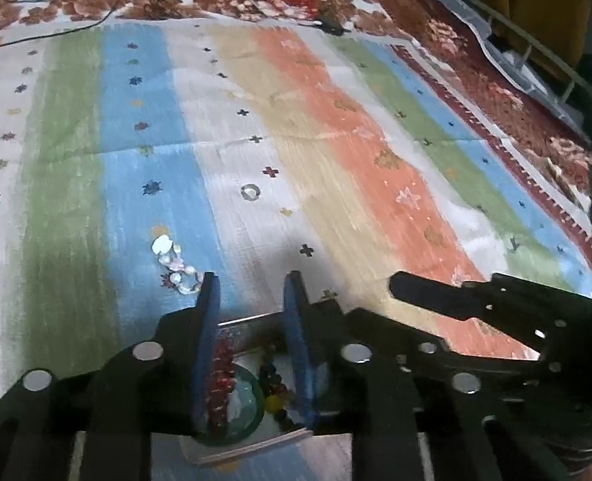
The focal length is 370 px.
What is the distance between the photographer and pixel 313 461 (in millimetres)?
251

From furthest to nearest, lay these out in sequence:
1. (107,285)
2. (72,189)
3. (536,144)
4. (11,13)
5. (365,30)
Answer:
1. (365,30)
2. (536,144)
3. (11,13)
4. (72,189)
5. (107,285)

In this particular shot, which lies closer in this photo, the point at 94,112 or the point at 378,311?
the point at 378,311

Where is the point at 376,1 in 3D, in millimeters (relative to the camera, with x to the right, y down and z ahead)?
(274, -726, 942)

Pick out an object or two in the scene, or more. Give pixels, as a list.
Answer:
- silver ring (251, 191)
- shell bracelet (177, 264)

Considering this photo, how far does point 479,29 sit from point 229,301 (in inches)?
50.69

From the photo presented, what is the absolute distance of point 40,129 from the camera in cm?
37.2

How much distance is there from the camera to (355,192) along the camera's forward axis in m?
0.47

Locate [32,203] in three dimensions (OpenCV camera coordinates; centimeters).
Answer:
(-27.6, -3.2, 31.2)

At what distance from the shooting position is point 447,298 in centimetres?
19.4

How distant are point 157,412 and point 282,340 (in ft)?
0.83

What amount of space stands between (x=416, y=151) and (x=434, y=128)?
0.13 m

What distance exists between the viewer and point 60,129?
0.38 metres

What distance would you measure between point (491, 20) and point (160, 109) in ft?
4.03

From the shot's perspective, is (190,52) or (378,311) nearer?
(378,311)

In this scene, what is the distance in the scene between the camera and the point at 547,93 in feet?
3.07

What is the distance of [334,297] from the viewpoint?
0.36 m

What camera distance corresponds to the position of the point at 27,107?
1.263 ft
